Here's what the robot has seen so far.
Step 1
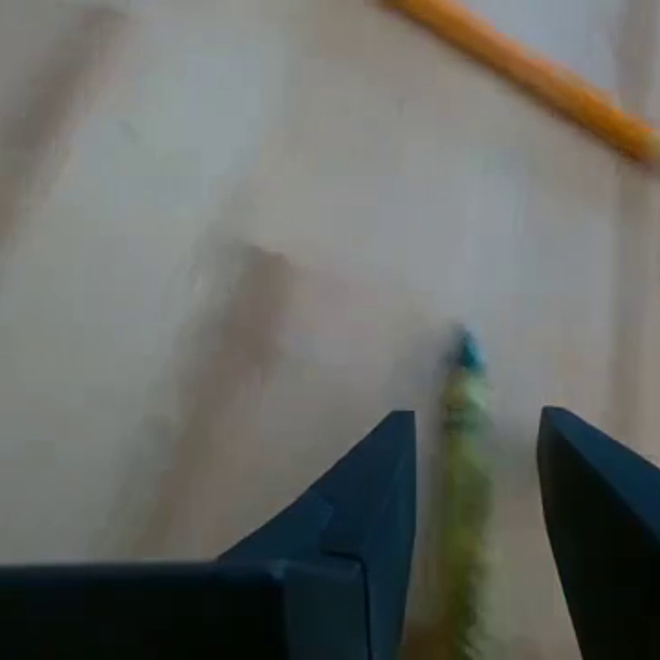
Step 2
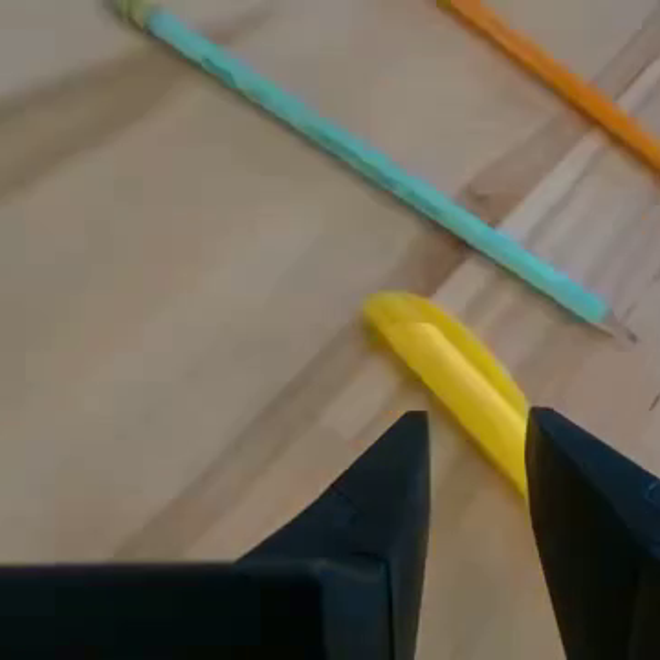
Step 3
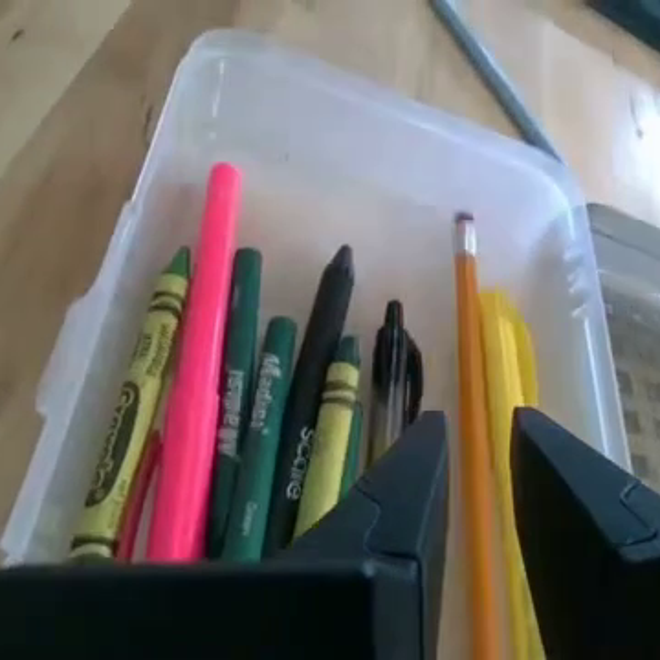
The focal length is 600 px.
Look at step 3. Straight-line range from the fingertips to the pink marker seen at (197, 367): 3 in.
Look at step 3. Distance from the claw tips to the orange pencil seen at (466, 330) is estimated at 3 in.
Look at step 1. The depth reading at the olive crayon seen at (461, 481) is 4 in.
